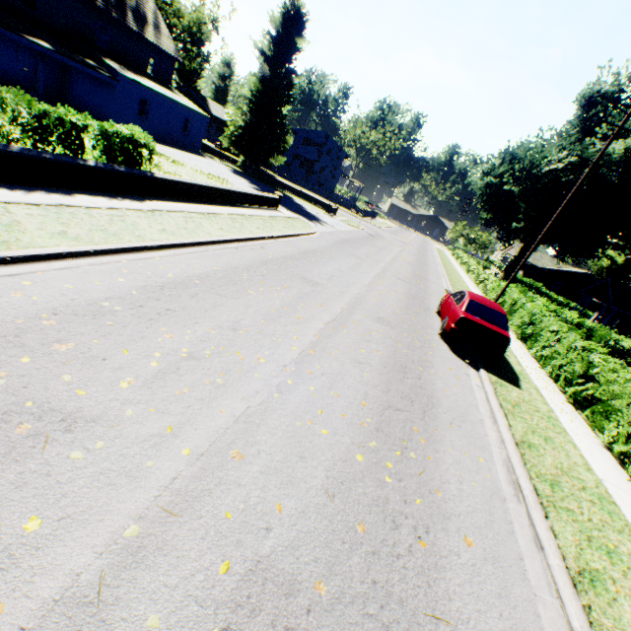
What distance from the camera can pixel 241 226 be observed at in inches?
490

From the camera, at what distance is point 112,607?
7.11ft

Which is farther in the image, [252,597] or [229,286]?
[229,286]

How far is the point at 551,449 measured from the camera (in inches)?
265

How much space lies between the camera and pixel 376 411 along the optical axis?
5.46 meters

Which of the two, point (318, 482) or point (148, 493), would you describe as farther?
point (318, 482)

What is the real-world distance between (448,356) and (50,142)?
12.5m

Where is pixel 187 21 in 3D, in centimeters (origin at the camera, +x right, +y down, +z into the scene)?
(-1571, -3620, 3881)

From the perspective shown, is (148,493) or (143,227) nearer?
(148,493)

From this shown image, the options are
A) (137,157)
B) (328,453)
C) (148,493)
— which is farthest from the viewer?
(137,157)

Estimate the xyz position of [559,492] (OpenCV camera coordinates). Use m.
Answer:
(4.20, 3.05, 5.43)

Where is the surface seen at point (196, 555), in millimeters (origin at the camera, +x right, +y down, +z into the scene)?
(-986, 1992, 2617)

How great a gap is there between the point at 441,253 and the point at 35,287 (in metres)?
51.8

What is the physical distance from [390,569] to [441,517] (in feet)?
3.95

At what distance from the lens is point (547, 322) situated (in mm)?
13758

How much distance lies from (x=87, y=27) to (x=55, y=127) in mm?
24870

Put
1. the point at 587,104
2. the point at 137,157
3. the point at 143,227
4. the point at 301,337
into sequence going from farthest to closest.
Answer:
the point at 587,104 > the point at 137,157 > the point at 143,227 > the point at 301,337

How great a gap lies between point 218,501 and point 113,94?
98.2 ft

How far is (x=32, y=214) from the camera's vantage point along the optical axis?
249 inches

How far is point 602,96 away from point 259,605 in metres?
45.7

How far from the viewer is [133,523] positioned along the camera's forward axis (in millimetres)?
2635

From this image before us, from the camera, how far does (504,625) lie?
125 inches

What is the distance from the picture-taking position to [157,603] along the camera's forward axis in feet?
7.45
